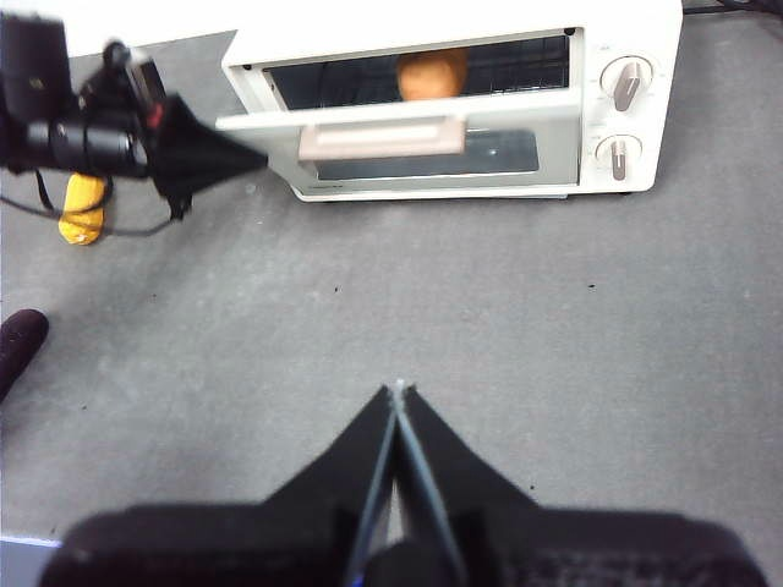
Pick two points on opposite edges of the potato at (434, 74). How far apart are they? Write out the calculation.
True size: about 5.8 cm
Edge pixels: (397, 78), (463, 72)
Size in pixels = sqrt((463 - 397)^2 + (78 - 72)^2) = 66 px
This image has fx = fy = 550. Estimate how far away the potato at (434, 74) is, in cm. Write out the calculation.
Distance = focal length * true size / size in pixels = 550 * 5.8 / 66 = 48.3 cm
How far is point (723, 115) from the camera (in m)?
0.58
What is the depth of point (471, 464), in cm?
9.2
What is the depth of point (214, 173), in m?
0.49
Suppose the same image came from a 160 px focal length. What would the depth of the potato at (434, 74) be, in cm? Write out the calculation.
Distance = focal length * true size / size in pixels = 160 * 5.8 / 66 = 14.1 cm
